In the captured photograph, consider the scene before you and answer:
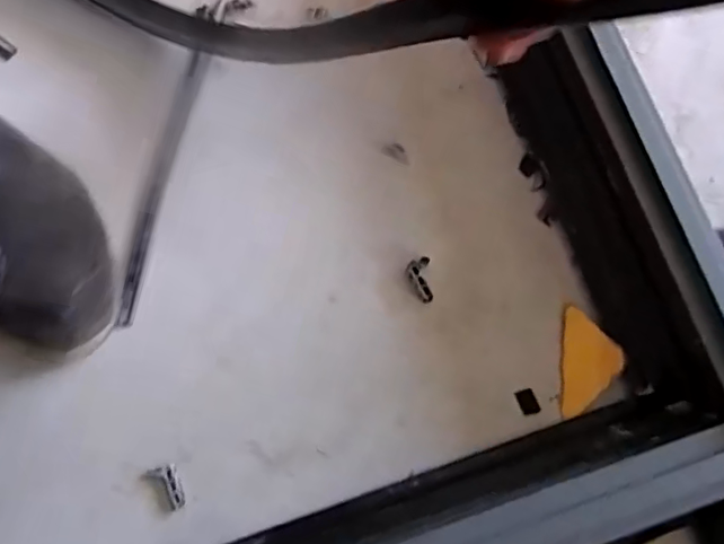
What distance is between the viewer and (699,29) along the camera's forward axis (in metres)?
0.499

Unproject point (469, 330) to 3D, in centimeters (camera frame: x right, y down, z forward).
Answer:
(7.3, 4.0, 44.0)

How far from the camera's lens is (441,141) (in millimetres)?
469

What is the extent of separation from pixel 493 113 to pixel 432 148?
54 millimetres

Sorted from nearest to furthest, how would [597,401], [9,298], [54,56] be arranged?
[9,298] < [597,401] < [54,56]

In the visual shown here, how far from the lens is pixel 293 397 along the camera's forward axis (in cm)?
43.0

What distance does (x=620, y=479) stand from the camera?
35.6 cm

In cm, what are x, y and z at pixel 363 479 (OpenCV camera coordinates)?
(0.1, 13.2, 41.3)

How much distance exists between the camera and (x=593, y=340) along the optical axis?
0.435 m

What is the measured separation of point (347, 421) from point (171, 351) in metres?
0.128

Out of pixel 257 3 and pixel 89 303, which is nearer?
pixel 89 303

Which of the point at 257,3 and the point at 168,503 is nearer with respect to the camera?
the point at 168,503

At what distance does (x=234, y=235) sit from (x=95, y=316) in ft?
0.339

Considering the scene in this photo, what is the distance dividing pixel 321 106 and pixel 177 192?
4.72 inches

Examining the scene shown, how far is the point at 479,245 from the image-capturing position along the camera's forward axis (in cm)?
45.4

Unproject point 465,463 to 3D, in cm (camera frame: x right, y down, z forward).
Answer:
(6.7, 12.4, 41.8)

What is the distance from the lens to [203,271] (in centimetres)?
44.2

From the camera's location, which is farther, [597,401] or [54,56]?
[54,56]

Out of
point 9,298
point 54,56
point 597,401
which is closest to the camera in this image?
point 9,298

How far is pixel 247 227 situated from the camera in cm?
44.6

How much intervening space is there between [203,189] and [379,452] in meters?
0.214

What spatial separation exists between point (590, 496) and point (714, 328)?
0.122 metres

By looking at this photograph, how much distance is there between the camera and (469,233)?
1.494ft
